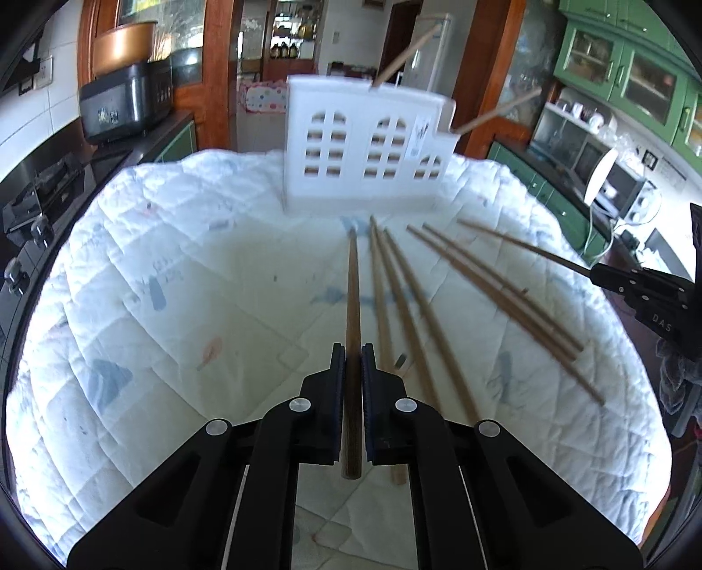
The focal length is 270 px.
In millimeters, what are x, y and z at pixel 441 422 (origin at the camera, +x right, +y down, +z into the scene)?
(25, 40, 69)

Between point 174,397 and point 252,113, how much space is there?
3.952m

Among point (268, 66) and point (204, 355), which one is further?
point (268, 66)

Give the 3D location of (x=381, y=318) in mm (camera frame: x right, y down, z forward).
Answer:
(22, 27, 210)

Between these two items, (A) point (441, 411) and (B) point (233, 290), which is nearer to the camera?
(A) point (441, 411)

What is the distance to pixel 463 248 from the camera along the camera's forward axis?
286mm

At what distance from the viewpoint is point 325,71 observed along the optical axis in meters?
3.154

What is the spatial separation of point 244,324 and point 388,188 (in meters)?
0.206

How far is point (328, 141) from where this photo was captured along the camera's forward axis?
22.9cm

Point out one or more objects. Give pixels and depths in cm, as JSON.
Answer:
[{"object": "rack", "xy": [364, 149], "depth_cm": 24.3}, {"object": "quilt", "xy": [145, 316], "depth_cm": 17.2}]

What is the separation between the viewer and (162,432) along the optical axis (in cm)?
12.1

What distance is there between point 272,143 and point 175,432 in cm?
272.0

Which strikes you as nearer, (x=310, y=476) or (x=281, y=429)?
(x=281, y=429)

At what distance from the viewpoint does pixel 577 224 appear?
74.3 cm

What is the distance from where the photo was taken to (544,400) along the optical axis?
17.5 centimetres

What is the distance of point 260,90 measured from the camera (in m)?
2.818

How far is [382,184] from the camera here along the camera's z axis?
0.280m

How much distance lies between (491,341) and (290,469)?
0.208 metres
